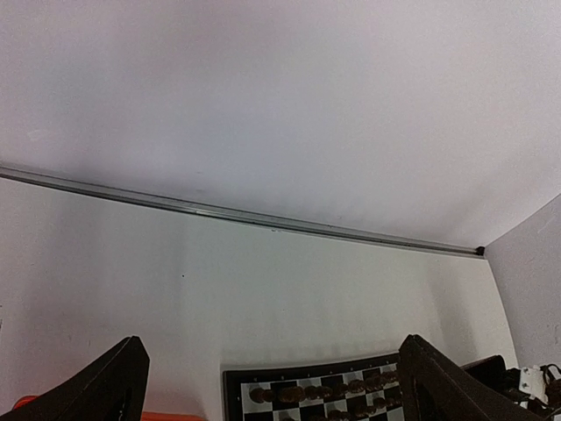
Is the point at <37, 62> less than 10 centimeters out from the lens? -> No.
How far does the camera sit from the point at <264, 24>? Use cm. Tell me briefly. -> Close to 22.0 centimeters.
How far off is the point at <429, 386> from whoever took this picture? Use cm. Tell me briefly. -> The point at <429, 386> sits about 7.0 centimeters away.
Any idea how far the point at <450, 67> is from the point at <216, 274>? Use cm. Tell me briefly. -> Around 35.6 centimeters.
